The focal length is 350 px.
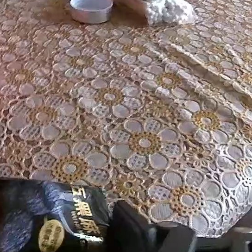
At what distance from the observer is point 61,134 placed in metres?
0.205

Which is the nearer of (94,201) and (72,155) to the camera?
(94,201)

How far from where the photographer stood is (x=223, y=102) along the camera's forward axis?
24.0 cm

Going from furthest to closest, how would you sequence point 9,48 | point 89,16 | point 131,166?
point 89,16 → point 9,48 → point 131,166

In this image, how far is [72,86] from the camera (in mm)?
238

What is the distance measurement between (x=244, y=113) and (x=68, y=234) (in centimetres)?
16.5

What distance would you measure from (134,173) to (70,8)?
0.185 metres

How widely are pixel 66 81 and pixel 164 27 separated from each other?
12.2 cm

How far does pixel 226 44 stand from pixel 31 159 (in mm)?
209

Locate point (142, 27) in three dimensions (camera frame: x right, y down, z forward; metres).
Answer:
(0.017, -0.088, 0.309)

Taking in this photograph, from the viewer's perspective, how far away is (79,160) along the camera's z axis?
19.3 centimetres

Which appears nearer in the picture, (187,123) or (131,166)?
(131,166)

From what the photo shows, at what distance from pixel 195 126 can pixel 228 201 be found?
5.7 centimetres

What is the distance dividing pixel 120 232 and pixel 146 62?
175 mm

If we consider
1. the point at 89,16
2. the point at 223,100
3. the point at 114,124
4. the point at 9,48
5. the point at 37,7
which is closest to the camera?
the point at 114,124

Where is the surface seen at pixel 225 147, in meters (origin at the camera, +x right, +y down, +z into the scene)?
(0.063, 0.013, 0.212)

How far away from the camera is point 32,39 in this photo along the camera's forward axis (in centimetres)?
28.0

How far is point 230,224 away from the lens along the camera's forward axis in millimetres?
183

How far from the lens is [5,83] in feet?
0.769

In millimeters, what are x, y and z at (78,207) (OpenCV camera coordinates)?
(-17, 30, 127)

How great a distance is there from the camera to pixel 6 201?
0.116m

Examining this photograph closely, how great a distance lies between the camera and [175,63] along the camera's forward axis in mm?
270
